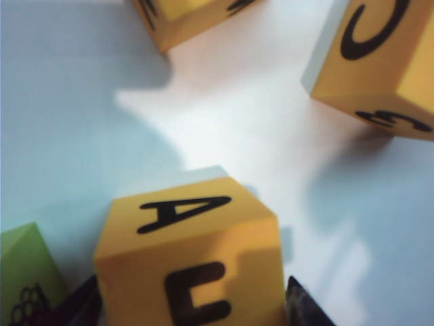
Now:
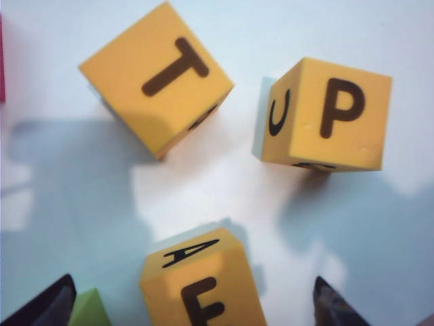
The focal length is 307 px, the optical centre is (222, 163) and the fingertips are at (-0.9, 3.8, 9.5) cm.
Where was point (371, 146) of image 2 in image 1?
out of view
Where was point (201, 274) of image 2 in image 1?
[202, 256]
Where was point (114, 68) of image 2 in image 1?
out of view
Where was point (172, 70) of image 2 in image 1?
out of view
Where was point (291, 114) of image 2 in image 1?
[413, 30]
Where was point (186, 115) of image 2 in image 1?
out of view
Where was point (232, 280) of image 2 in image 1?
[251, 272]
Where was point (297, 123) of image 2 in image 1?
[423, 43]
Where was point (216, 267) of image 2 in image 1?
[230, 247]
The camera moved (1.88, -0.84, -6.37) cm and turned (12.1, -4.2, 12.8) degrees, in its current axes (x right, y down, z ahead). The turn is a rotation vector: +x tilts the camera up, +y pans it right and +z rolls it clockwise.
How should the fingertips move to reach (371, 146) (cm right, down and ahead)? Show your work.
Match in image 1: out of view, so can't triangulate
Depth ≈ 15.7 cm
Right of the camera = (x − centre x) × depth ÷ focal length = (371 − 222) × 15.7 ÷ 307 = 7.6 cm
Down from the camera = (y − centre y) × depth ÷ focal length = (146 − 163) × 15.7 ÷ 307 = -0.9 cm
From the fingertips = (right, down, depth) − fingertips = (7.6, -0.9, 15.7) − (-0.9, 3.8, 9.5) = (8.5, -4.7, 6.2) cm
If I closed now, would that point be between the fingertips? no
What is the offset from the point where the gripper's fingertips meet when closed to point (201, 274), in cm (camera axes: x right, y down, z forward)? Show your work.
Match in image 1: (202, 256)
Lens distortion: small
With the camera's turn undone = (202, 256) rotated by (-12.1, 4.2, -12.8) degrees = (254, 332)
Disparity in y = 332 − 274 = 58 px
Pixels from centre = 332 − 163 = 169 px
Depth = (focal length × move down − pixels from centre × move ahead) ÷ disparity = (307 × (-0.84) − 169 × (-6.37)) ÷ 58 = (-257.88 − (-1076.53)) ÷ 58 = 818.65 ÷ 58 = 14.1 cm
Right of the camera = (x − centre x) × depth ÷ focal length = (201 − 222) × 14.1 ÷ 307 = -1.0 cm
Down from the camera = (y − centre y) × depth ÷ focal length = (274 − 163) × 14.1 ÷ 307 = 5.1 cm
From the fingertips = (right, down, depth) − fingertips = (-1.0, 5.1, 14.1) − (-0.9, 3.8, 9.5) = (-0.1, 1.3, 4.6) cm
If I closed now, would that point be between the fingertips? no
